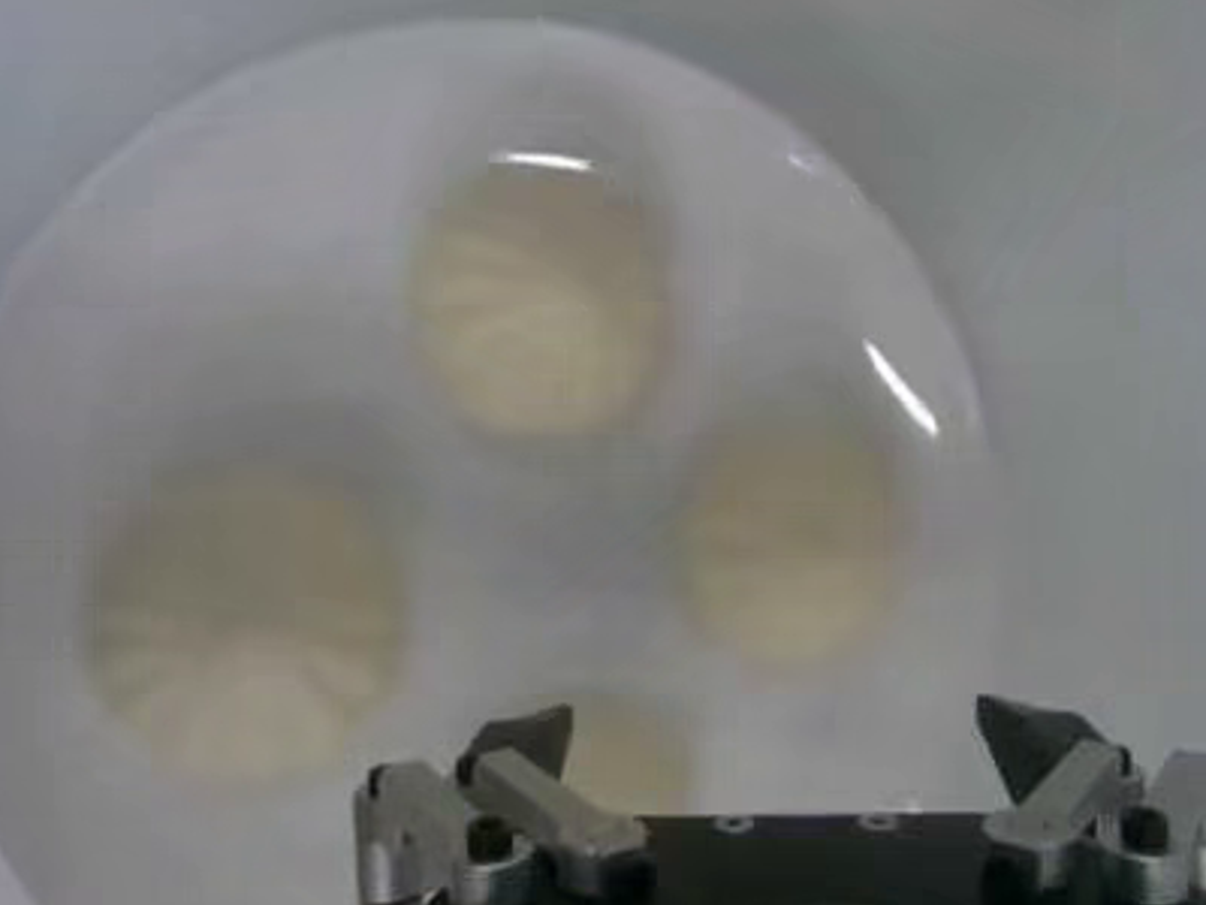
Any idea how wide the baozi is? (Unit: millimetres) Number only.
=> 79
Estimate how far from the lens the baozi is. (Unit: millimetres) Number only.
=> 306
